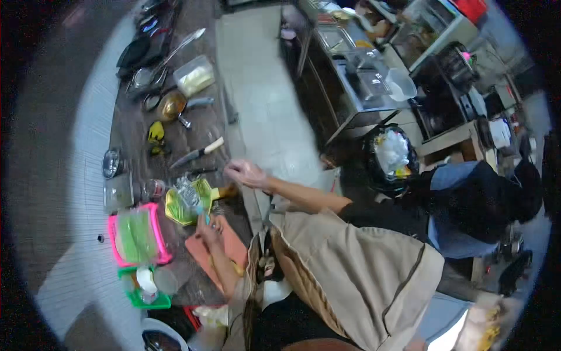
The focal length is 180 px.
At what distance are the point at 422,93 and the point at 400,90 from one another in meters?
1.068

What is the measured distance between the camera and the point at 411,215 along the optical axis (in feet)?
4.054

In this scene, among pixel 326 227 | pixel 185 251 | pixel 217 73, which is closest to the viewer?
pixel 326 227

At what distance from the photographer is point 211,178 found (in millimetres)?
722

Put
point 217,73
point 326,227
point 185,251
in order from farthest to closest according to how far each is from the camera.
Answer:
1. point 217,73
2. point 185,251
3. point 326,227

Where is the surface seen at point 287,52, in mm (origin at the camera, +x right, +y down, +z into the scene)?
(50, -1421, 1699)

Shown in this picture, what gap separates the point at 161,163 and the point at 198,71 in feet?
1.670

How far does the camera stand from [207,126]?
72.9 centimetres

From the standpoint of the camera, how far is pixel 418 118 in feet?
5.539

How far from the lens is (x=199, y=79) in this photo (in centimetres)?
75.0

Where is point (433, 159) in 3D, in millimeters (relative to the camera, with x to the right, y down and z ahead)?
(1898, -215, 1661)

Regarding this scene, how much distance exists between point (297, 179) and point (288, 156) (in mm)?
205

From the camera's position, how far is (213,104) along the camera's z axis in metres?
0.751

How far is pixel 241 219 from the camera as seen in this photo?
0.681 meters

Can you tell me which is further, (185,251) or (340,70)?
(340,70)

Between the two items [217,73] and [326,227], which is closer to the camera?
[326,227]

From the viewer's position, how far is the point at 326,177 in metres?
1.594

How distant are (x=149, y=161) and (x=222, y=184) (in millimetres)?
410

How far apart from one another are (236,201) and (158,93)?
73.3cm

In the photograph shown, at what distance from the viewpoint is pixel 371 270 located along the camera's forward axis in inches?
6.00

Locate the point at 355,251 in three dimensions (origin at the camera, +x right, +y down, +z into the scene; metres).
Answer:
(0.084, 0.086, 0.181)

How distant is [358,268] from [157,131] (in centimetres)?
93.4
